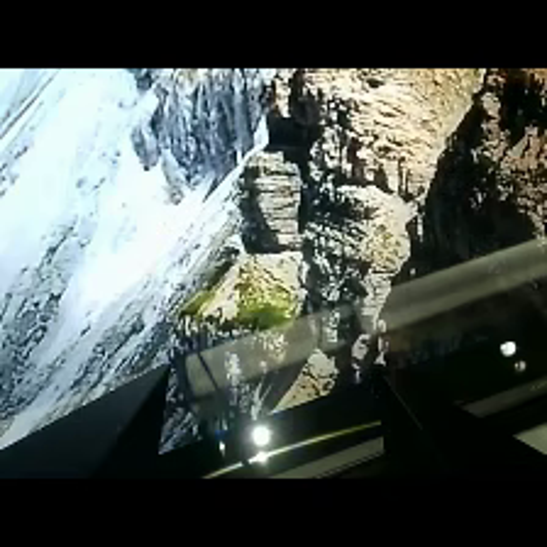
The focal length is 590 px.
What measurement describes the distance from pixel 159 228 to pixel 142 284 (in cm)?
2.9

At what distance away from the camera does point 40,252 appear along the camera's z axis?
0.910ft

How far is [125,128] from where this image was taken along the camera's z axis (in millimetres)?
272

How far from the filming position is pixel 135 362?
289 mm

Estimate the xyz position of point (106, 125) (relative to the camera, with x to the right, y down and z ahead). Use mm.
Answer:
(-69, -73, 270)

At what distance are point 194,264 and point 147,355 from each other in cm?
5.1

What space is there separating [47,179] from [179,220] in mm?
63

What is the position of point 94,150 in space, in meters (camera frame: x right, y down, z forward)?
(-0.075, -0.062, 0.272)

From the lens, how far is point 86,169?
0.273 meters

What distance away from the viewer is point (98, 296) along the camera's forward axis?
283 millimetres

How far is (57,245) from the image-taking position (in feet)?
0.911

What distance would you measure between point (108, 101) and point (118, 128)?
13 mm

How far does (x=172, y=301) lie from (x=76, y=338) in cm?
5.0

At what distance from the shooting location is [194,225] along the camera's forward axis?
28.0 centimetres

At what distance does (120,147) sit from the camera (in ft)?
0.891

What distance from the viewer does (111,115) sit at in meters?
0.270

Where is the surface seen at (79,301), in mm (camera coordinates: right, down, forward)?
(-85, 9, 283)

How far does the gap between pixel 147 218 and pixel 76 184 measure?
0.036 metres
